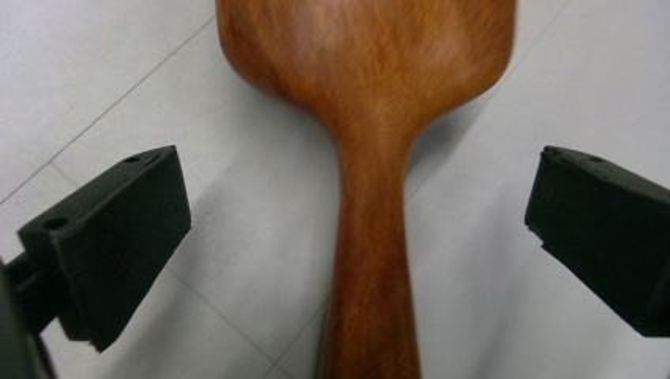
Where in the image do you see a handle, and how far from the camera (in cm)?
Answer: (372, 267), 7.3 cm
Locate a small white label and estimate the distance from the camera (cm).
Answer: not visible
